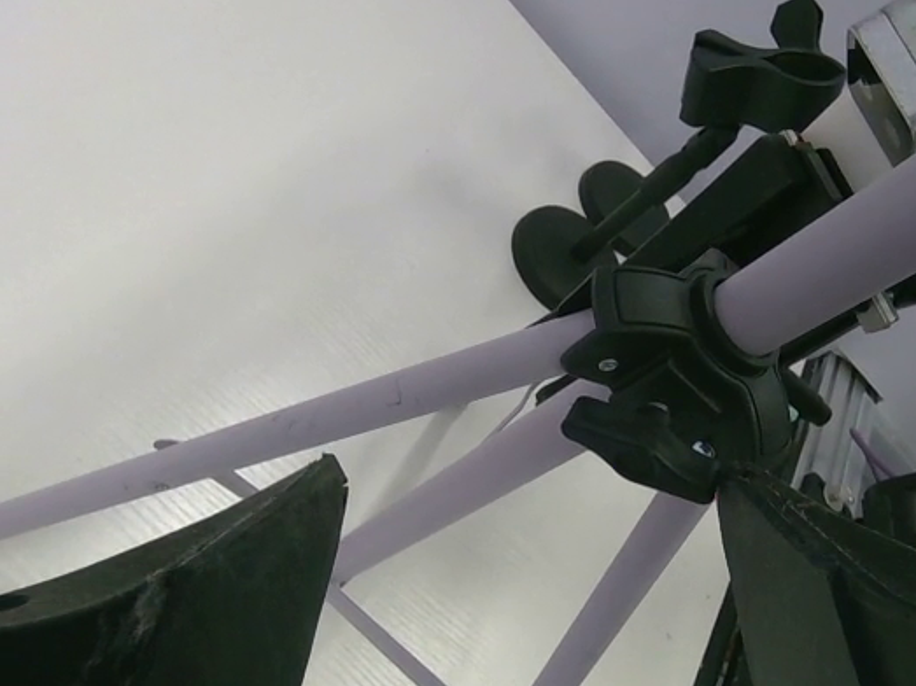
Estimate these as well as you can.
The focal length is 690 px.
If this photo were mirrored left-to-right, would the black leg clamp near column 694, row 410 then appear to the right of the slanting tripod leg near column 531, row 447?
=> no
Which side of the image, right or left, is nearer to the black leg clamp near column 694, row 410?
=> right
